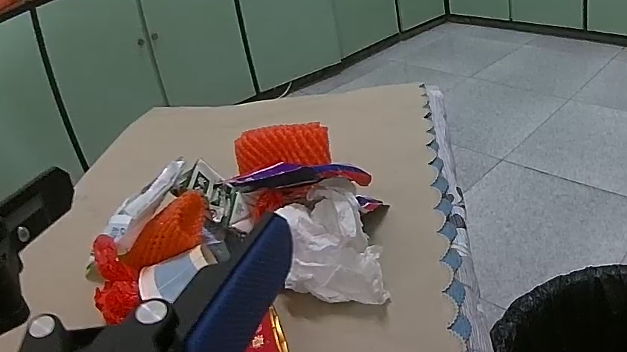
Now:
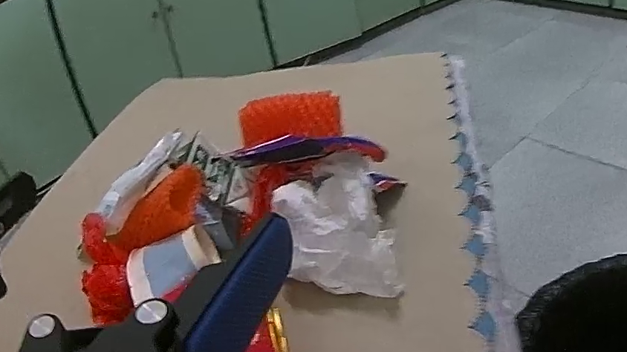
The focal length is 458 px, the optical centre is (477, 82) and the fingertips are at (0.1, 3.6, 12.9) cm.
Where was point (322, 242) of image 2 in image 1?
[318, 256]
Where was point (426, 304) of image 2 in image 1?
[410, 310]
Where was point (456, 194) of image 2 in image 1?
[434, 213]
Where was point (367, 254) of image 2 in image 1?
[357, 267]
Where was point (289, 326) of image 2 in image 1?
[289, 332]
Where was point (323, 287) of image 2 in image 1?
[319, 297]
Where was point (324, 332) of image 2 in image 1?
[320, 337]
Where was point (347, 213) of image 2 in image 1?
[338, 231]
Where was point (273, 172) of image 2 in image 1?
[270, 197]
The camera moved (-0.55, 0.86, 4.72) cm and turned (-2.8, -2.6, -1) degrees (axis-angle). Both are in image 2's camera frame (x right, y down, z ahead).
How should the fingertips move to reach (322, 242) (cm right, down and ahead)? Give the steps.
Match in image 1: (318, 256)
Lens distortion: too large to triangulate
Estimated depth ≈ 29.7 cm
Right of the camera ≈ -10.9 cm
Down from the camera ≈ 11.3 cm
From the fingertips = (right, down, depth) − fingertips = (-10.9, 11.3, 29.7) − (0.1, 3.6, 12.9) = (-11.0, 7.7, 16.8) cm
Is that point where the fingertips would close? no
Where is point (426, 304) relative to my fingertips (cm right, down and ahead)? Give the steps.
Match in image 1: (410, 310)
Lens distortion: too large to triangulate
Estimated depth ≈ 28.7 cm
Right of the camera ≈ -3.5 cm
Down from the camera ≈ 15.2 cm
From the fingertips = (right, down, depth) − fingertips = (-3.5, 15.2, 28.7) − (0.1, 3.6, 12.9) = (-3.6, 11.6, 15.8) cm
Is that point where the fingertips would close? no
